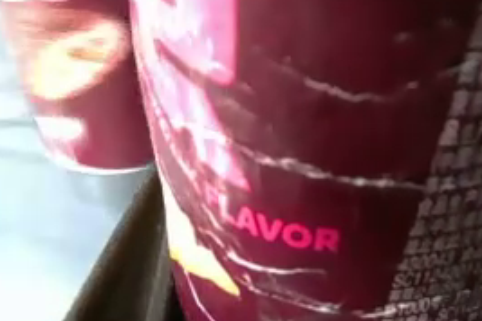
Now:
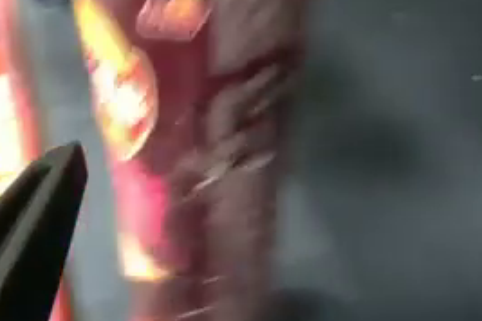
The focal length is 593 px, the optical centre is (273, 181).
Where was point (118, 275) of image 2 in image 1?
out of view
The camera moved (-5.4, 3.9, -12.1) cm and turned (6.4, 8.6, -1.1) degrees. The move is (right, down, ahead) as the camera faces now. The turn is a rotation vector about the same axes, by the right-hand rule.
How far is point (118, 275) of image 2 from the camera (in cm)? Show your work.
In image 1: out of view, so can't triangulate
Depth ≈ 31.6 cm
